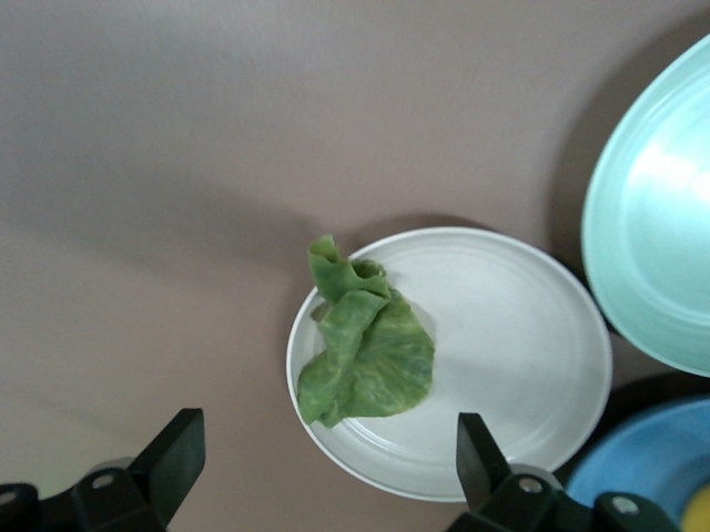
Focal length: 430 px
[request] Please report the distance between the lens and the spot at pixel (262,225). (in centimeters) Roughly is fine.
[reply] 28 cm.
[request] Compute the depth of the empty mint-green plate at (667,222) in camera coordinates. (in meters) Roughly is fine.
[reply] 0.24 m.
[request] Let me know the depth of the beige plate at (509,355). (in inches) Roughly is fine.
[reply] 11 in.
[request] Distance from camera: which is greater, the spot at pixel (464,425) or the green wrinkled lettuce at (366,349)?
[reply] The green wrinkled lettuce at (366,349).
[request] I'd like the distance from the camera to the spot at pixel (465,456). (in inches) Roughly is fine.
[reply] 5 in.
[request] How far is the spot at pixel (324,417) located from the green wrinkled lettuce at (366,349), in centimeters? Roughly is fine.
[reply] 6 cm.
